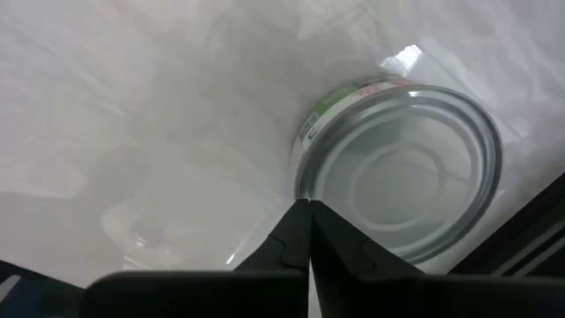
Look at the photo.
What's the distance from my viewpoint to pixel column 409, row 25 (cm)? 12.2 centimeters.
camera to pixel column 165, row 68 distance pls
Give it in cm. 12.3 centimeters.
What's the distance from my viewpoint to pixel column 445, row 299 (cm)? 3.5 centimeters.
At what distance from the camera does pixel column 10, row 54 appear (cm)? 11.6 centimeters.
